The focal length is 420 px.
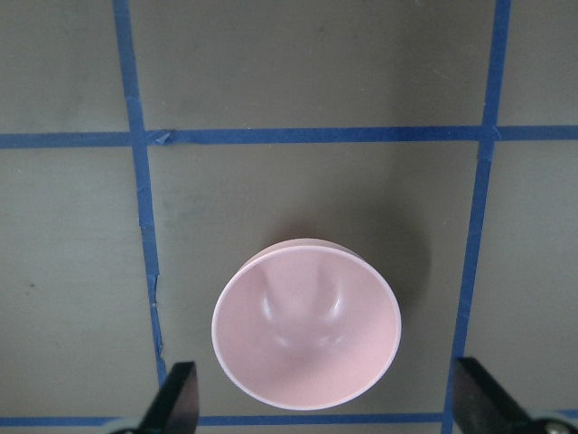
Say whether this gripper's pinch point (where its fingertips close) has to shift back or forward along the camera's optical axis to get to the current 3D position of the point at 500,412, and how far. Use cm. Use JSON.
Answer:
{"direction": "back", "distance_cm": 4.9}

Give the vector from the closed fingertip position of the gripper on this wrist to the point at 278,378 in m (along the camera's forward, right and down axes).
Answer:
(0.133, -0.020, 0.054)

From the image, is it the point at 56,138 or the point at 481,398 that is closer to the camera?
the point at 481,398

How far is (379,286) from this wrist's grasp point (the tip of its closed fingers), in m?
0.11

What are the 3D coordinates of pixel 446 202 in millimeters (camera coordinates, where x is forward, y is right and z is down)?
(293, 109, -11)

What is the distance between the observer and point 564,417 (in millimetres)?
353

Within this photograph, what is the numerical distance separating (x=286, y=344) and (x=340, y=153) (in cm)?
14.7

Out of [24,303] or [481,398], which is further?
[24,303]

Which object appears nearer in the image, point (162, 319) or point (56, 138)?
point (56, 138)

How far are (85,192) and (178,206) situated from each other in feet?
0.21

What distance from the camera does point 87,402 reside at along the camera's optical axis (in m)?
0.34

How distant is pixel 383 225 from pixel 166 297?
0.554 feet

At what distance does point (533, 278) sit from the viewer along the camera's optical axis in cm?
31.2

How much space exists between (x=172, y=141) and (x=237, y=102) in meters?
0.05

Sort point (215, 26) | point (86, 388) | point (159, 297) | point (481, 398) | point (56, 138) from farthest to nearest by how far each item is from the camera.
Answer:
point (86, 388) → point (159, 297) → point (56, 138) → point (215, 26) → point (481, 398)

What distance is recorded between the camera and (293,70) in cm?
26.5

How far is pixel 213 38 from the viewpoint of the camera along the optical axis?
10.18 inches

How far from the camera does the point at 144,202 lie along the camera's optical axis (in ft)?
0.96

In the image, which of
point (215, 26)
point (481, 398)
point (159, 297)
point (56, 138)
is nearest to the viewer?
point (481, 398)

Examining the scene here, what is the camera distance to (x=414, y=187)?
0.29 m

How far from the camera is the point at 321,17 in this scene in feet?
0.84

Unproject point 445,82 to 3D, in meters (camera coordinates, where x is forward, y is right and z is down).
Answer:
(0.268, 0.099, -0.087)

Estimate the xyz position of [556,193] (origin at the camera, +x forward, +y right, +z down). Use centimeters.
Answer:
(29.1, 18.6, -1.7)

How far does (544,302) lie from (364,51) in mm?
230

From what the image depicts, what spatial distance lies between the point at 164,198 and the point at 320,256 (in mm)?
115

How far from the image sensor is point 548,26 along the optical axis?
0.26 metres

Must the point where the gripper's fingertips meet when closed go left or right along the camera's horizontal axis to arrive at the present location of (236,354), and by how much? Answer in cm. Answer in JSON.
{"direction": "left", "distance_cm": 4.9}
